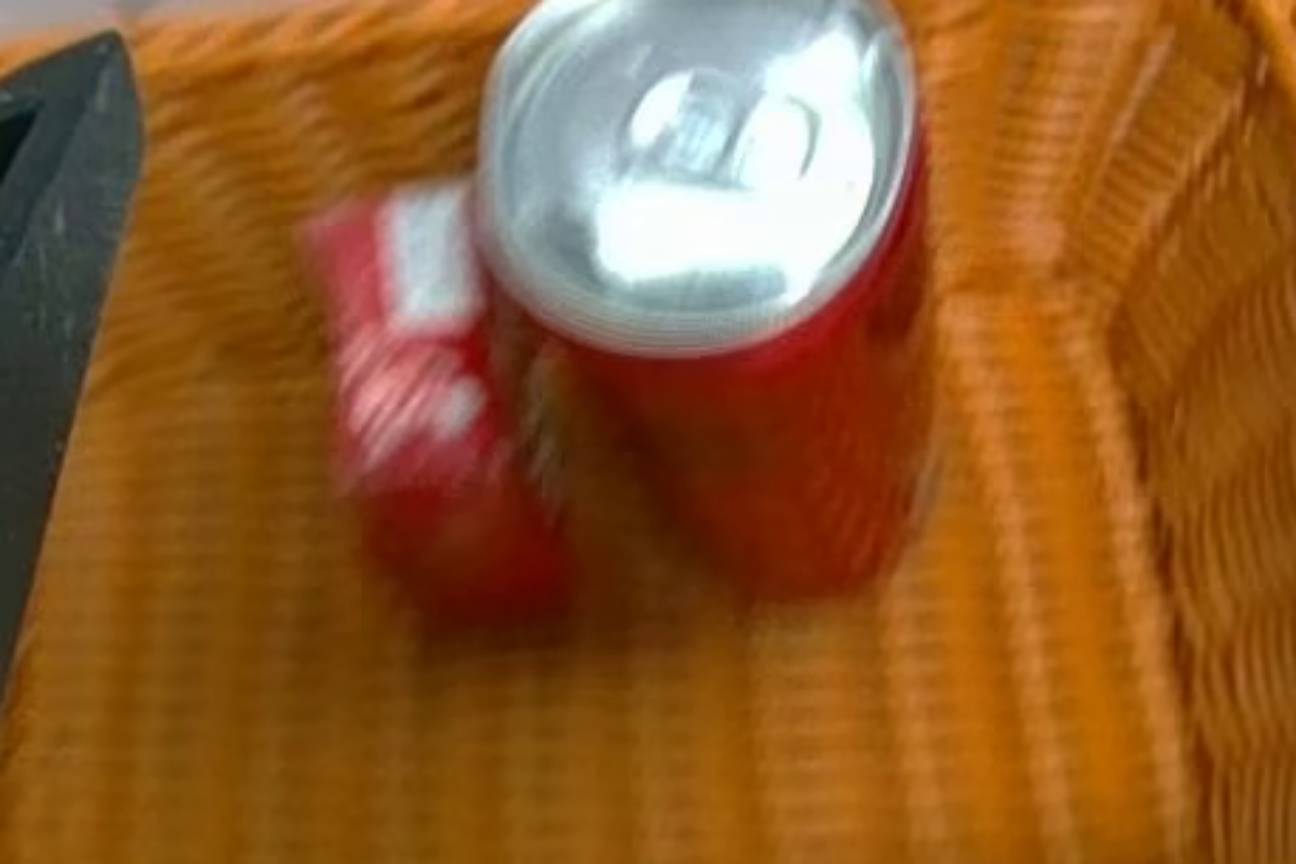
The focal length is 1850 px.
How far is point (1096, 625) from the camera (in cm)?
36.1
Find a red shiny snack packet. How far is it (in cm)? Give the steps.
Position in the image: (439, 487)
Opposite edges: (331, 444), (502, 395)
Span in the image = sqrt((502 - 331)^2 + (444 - 395)^2) = 178 px
Actual span: about 2.9 cm
Depth = focal length * actual span / span in the image = 1850 * 2.9 / 178 = 30.1 cm
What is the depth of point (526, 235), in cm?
25.0
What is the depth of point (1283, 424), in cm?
32.4
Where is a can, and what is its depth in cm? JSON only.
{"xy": [701, 91], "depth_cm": 25.4}
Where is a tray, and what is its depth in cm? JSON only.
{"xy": [1091, 840], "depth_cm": 33.9}
